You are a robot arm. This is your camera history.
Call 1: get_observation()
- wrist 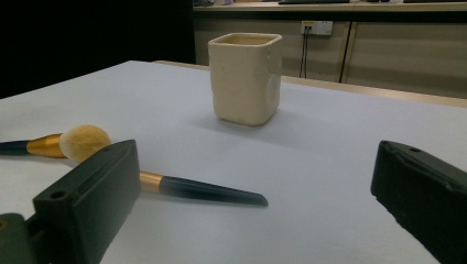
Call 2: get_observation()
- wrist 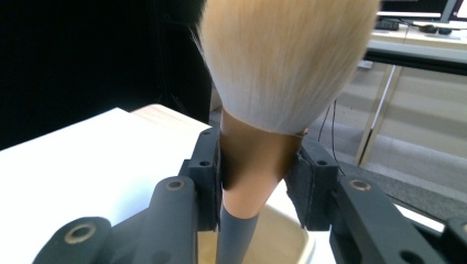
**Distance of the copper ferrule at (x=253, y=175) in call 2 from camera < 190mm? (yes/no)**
Yes.

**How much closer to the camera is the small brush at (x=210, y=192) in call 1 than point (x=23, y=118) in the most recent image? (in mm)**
819mm.

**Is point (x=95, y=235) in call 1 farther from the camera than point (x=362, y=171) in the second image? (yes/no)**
No.

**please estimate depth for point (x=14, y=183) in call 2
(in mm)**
343mm.

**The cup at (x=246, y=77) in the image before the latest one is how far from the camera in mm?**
289mm.

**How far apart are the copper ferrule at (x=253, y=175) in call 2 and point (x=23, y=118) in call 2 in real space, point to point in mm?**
1319mm.

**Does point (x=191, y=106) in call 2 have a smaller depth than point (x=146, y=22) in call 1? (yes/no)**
No.

